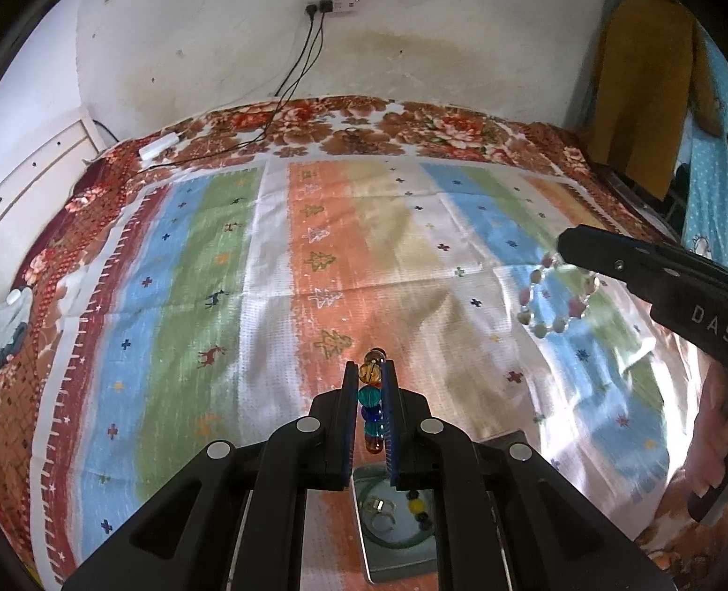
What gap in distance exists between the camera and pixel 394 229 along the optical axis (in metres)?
0.46

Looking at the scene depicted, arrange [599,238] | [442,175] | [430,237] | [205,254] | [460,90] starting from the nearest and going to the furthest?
[599,238] < [205,254] < [430,237] < [442,175] < [460,90]

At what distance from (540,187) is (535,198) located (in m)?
0.11

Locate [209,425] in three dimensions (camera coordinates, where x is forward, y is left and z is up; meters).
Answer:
(0.228, 0.150, -0.124)

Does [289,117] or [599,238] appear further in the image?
[289,117]

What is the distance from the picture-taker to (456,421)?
25.7cm

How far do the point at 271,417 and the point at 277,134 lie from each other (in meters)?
0.76

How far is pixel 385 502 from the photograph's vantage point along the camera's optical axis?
0.656 ft

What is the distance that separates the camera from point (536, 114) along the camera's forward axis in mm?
912

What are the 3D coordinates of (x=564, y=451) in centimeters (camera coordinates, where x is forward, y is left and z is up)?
(21.8, -21.3, -16.6)

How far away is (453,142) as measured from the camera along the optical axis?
2.601 ft

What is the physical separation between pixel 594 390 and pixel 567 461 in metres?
0.12

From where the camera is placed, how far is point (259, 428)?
0.23 m

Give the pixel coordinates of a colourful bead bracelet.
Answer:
(371, 404)

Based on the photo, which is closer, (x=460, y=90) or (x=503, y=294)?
(x=503, y=294)

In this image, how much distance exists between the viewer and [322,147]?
68.4 cm

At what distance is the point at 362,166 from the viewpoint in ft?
2.02

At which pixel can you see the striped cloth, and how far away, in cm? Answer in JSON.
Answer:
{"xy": [200, 283], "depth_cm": 35.2}

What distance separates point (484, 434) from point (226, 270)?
379 millimetres
